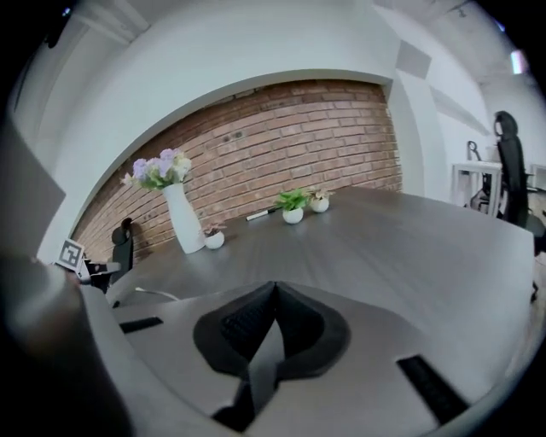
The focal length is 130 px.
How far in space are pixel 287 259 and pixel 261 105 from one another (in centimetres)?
78.1

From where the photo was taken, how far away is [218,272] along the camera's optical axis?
242 millimetres

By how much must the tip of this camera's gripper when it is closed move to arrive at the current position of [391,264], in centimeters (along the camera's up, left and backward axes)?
(-0.8, -16.3, -2.8)

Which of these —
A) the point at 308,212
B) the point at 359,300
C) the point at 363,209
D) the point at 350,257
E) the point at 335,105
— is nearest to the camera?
the point at 359,300

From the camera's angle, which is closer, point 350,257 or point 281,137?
point 350,257

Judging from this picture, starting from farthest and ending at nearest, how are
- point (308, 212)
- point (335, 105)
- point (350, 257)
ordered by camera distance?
point (335, 105) > point (308, 212) > point (350, 257)

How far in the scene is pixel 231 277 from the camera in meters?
0.217

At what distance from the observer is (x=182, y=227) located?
1.221 feet

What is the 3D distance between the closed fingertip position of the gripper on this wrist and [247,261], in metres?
0.162

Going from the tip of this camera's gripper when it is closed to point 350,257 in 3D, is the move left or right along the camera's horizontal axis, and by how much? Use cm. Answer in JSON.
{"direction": "right", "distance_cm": 12.2}

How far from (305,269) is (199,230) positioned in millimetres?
389

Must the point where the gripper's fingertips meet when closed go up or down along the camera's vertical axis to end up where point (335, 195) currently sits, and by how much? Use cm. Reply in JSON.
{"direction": "up", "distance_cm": 17.0}

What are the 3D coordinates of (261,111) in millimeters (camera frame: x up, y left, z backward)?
(589, 78, -575)

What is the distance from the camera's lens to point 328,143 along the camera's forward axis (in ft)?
2.077

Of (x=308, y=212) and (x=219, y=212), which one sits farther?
(x=219, y=212)

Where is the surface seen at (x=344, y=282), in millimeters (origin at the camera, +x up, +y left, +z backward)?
(-80, -87, -143)

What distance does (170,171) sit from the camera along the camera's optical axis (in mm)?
303

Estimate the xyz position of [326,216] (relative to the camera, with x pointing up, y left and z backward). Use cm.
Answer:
(0.9, -15.0, -36.7)

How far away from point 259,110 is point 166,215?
0.868 meters

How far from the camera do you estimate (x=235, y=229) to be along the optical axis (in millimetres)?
511

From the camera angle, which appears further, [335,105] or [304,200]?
[335,105]

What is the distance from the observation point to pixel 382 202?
0.329 m

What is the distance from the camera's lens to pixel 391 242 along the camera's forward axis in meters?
0.170

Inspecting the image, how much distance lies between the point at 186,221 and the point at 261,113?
25.83 inches

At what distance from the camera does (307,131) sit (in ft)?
2.014

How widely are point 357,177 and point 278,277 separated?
0.784 metres

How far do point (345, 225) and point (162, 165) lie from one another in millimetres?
511
